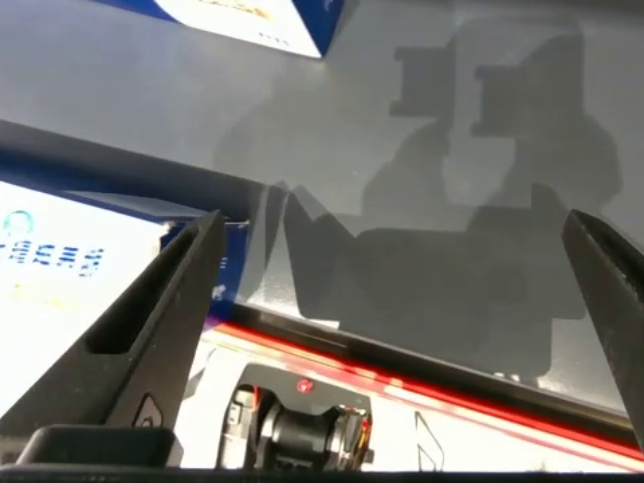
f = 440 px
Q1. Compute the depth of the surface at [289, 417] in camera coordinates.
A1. 17.7 cm

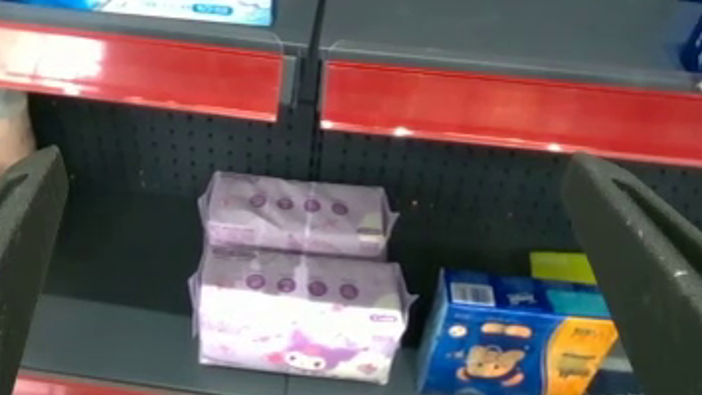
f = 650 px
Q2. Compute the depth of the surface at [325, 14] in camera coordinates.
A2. 41.1 cm

